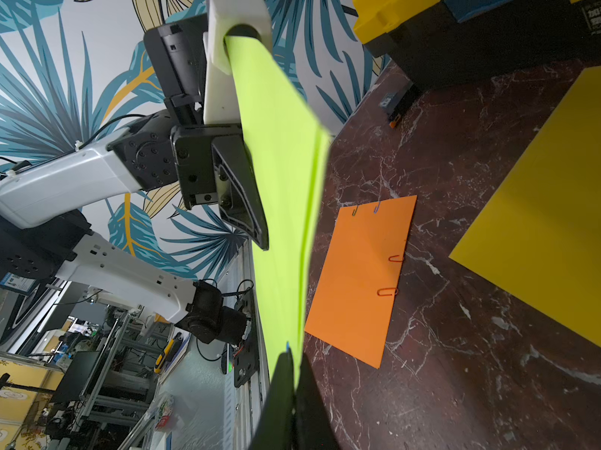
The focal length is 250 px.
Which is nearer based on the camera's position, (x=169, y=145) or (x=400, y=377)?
(x=169, y=145)

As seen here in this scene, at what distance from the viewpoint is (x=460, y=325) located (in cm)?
24.6

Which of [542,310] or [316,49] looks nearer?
[542,310]

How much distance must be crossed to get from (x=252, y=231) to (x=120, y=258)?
1.168 feet

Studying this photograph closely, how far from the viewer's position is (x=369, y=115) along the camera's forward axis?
1.784 feet

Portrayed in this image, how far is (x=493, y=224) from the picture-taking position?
260mm

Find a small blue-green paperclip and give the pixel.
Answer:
[288, 346]

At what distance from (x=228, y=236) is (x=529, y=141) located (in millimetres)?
718

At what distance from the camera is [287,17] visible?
56.2 centimetres

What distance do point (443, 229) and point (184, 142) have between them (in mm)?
284

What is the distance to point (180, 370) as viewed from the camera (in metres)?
0.743

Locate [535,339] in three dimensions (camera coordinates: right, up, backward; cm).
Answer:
(18.0, -8.2, -20.3)

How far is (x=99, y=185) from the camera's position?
0.906 feet

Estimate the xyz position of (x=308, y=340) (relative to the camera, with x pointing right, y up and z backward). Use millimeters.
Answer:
(11, -168, -397)

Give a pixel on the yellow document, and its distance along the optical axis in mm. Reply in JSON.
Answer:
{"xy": [580, 241], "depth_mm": 206}

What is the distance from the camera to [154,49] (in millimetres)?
210

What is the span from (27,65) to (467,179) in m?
0.820

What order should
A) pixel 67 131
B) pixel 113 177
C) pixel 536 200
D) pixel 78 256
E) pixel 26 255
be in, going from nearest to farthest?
pixel 536 200 < pixel 113 177 < pixel 26 255 < pixel 78 256 < pixel 67 131

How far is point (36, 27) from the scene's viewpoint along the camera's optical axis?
1.539 ft

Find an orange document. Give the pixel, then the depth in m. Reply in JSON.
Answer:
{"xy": [360, 280], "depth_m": 0.364}
